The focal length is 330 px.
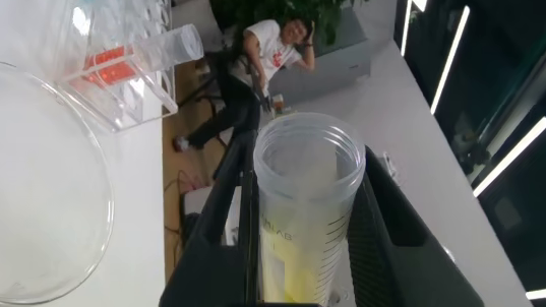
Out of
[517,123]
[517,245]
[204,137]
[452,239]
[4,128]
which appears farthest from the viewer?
[517,245]

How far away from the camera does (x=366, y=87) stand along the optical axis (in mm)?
3760

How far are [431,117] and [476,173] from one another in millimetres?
1534

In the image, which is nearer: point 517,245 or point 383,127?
point 383,127

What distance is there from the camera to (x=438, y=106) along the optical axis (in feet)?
14.869

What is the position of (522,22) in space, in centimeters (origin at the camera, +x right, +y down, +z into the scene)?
(251.9, -132.0, 332.7)

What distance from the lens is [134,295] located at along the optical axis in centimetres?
29.9

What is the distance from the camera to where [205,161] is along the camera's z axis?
2.820 meters

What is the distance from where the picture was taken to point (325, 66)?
3413 millimetres

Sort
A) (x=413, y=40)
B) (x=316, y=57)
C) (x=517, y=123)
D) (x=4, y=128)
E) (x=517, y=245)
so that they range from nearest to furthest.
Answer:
1. (x=4, y=128)
2. (x=316, y=57)
3. (x=517, y=123)
4. (x=517, y=245)
5. (x=413, y=40)

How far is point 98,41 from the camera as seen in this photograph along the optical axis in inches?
14.01

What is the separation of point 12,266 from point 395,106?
12.190ft

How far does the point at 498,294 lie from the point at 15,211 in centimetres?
325.1

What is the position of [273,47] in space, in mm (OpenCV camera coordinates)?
(-1, -816, 2557)

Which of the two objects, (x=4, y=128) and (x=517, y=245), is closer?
(x=4, y=128)

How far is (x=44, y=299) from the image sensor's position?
21.2 centimetres

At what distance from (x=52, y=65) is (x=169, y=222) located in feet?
5.574

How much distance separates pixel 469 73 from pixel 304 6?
8.677 ft

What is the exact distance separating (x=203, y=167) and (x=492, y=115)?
3301 mm

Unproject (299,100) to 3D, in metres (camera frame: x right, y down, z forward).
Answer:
(0.306, -0.618, 3.855)

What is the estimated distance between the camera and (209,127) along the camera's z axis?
2.280 metres

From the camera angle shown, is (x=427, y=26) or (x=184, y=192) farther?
(x=427, y=26)

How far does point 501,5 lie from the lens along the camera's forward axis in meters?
3.469
